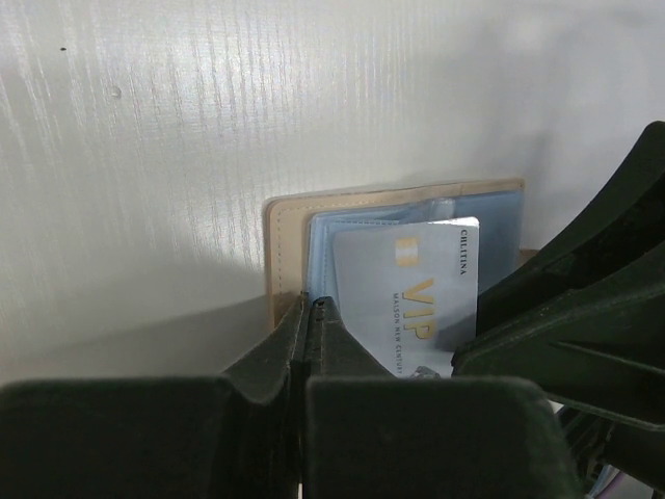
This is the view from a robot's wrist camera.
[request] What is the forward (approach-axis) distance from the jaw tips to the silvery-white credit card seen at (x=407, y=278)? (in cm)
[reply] Around 0.6 centimeters
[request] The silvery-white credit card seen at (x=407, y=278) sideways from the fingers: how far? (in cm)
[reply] Right 3.2 centimeters
